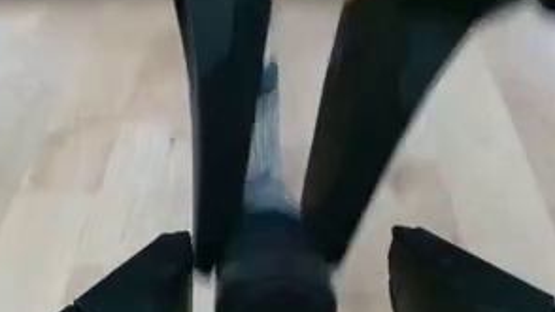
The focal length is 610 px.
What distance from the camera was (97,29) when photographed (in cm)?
45.5

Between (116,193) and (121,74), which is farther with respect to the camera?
(121,74)

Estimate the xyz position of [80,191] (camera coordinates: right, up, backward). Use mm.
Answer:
(-110, -20, -331)

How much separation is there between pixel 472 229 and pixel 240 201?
230 mm

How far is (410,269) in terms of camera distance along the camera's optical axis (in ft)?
0.316

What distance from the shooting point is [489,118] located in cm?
37.0

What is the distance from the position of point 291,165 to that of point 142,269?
0.259 meters

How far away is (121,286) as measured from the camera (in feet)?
0.260

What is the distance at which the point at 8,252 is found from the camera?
0.986 ft

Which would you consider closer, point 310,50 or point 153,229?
point 153,229

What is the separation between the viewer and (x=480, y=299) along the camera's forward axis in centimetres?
7.8

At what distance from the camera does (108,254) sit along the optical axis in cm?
29.9

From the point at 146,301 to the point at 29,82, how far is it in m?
0.371

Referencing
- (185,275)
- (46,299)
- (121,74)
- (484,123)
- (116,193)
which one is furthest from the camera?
(121,74)

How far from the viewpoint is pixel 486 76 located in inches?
15.76

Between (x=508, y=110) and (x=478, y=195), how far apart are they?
7.8cm

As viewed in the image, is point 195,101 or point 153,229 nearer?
point 195,101

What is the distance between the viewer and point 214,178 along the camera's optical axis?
0.341 ft

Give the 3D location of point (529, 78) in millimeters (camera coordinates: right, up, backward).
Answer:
(158, 49, -398)

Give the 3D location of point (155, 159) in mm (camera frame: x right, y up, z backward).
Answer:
(-71, -2, -348)

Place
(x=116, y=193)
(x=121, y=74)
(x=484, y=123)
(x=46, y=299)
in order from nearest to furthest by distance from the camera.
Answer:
1. (x=46, y=299)
2. (x=116, y=193)
3. (x=484, y=123)
4. (x=121, y=74)

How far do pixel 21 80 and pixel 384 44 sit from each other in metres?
0.361

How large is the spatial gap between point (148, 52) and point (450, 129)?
0.695ft
